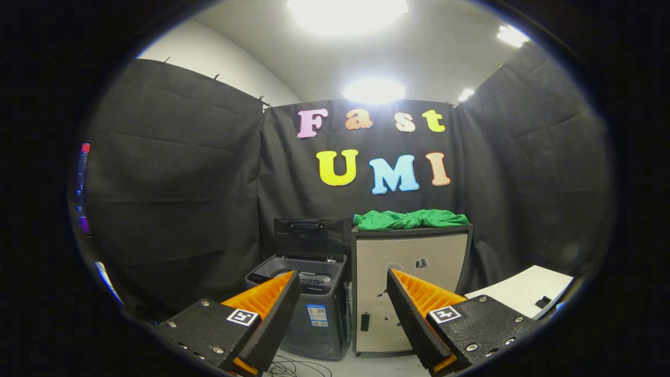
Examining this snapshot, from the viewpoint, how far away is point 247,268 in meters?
1.016

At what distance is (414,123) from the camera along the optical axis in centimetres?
141.5

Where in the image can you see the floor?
(369, 371)

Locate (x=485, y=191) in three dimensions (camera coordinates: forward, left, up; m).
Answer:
(1.012, -1.108, -0.011)

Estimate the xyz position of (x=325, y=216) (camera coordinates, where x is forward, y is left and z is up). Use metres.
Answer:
(1.350, 0.070, -0.243)

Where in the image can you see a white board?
[521,292]

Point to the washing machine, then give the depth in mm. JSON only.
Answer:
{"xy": [313, 312], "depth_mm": 517}

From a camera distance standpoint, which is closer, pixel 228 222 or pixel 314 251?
pixel 314 251

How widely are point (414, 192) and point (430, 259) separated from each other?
2.971 feet

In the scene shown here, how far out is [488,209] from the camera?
37.76 inches

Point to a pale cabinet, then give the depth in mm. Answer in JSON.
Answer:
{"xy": [445, 265], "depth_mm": 455}

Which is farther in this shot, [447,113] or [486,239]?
[447,113]

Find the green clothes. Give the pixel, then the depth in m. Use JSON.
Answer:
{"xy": [411, 219], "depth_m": 0.507}

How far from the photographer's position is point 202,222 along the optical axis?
31.00 inches

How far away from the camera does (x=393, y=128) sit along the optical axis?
1.424 m

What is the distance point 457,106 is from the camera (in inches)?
52.87

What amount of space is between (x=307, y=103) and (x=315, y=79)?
28.03 inches

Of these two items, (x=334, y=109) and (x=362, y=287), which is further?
(x=334, y=109)

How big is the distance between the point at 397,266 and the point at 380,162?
1.037 meters

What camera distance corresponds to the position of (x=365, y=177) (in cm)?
138.7

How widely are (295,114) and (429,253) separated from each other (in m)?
1.553

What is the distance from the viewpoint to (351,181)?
1394mm
